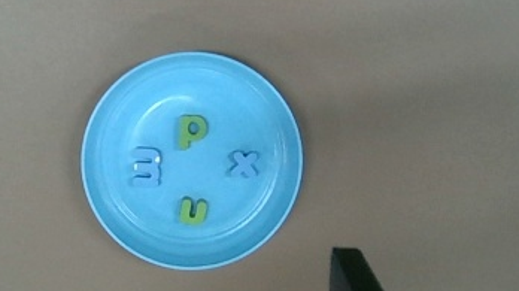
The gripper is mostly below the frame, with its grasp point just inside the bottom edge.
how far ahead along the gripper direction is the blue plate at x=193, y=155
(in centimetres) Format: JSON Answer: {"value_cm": 37.6}
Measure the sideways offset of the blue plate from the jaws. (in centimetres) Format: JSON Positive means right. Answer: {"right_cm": 0.7}
